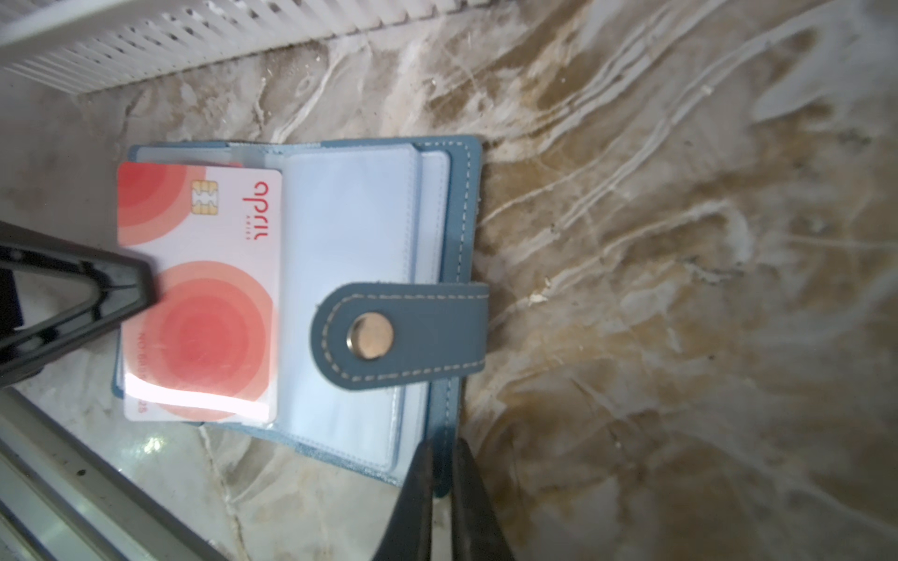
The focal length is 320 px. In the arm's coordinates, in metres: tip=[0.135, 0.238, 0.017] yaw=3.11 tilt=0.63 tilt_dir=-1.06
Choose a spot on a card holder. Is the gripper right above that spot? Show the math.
Card holder: at (407, 228)
Spot straight below the gripper: (444, 450)
Offset right in the image ≈ -0.008 m
Offset up in the image ≈ 0.065 m
Image right, in the arm's axes = (cos(yaw), sin(yaw)) = (cos(3.11), sin(3.11)) = (-1.000, 0.032)
Image up, in the arm's axes = (-sin(yaw), cos(yaw)) = (-0.032, -1.000)
Move = offset right · image right + offset up · image up = -0.008 · (-1.000, 0.032) + 0.065 · (-0.032, -1.000) = (0.006, -0.065) m
New position = tip + move = (0.135, 0.238) + (0.006, -0.065) = (0.141, 0.173) m
Length of the move = √(0.006² + (-0.065)²) = 0.065 m
Lined up (within 0.02 m)? 0.065 ≥ 0.02, so no
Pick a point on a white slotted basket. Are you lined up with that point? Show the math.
White slotted basket: at (82, 45)
Spot straight below the gripper: (444, 450)
Offset right in the image ≈ -0.130 m
Offset up in the image ≈ 0.133 m
Image right, in the arm's axes = (cos(yaw), sin(yaw)) = (cos(3.11), sin(3.11)) = (-1.000, 0.032)
Image up, in the arm's axes = (-sin(yaw), cos(yaw)) = (-0.032, -1.000)
Move = offset right · image right + offset up · image up = -0.130 · (-1.000, 0.032) + 0.133 · (-0.032, -1.000) = (0.126, -0.137) m
New position = tip + move = (0.135, 0.238) + (0.126, -0.137) = (0.261, 0.101) m
Length of the move = √(0.126² + (-0.137)²) = 0.186 m
Lined up (within 0.02 m)? 0.186 ≥ 0.02, so no
